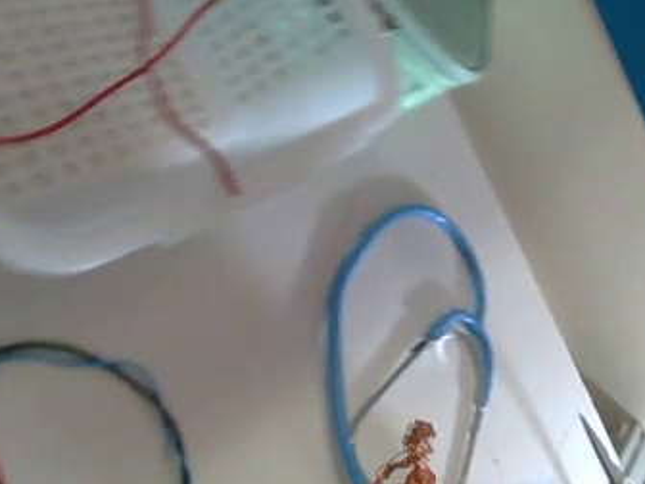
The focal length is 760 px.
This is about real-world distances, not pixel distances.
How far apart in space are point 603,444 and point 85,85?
532 mm

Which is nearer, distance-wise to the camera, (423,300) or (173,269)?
(173,269)

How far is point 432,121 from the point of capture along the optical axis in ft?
2.08

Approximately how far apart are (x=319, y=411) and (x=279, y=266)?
0.09m

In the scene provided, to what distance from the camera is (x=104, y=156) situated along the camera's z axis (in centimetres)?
38.3

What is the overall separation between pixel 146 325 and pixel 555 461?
1.254 ft

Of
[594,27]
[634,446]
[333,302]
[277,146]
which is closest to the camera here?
[277,146]

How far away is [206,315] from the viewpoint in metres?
0.40

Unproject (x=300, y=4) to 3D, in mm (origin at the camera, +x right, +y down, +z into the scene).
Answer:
(-11, -128, 417)

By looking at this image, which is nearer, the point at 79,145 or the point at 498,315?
the point at 79,145

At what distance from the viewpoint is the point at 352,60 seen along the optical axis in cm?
41.2

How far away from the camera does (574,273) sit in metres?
0.73

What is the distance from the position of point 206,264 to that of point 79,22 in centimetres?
13.8

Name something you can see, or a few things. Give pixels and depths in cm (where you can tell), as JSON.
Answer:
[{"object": "blue tube", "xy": [338, 310], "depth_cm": 46.3}, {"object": "cables", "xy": [407, 477]}, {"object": "white basket", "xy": [71, 25], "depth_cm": 39.6}]

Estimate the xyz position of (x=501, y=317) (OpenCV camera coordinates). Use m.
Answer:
(0.148, 0.062, 0.610)

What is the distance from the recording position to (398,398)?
485mm

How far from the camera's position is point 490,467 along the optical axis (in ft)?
1.74

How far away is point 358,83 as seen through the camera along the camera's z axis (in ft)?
1.34
